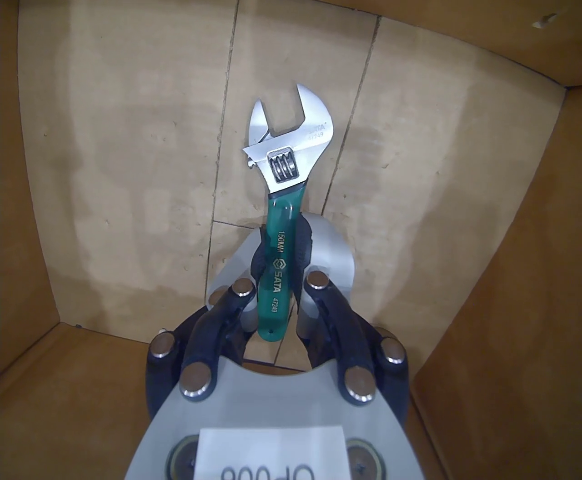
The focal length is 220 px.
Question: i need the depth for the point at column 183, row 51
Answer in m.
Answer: Around 0.093 metres.

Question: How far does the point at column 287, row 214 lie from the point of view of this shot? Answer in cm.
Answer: Around 11.3 centimetres.

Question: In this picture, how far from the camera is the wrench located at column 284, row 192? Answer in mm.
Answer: Around 110 millimetres.

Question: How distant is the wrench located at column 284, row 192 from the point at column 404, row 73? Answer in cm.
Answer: Around 7.7 centimetres.

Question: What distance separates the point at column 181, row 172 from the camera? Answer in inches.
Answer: Around 4.5 inches.

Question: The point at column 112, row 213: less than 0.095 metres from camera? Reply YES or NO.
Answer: NO.

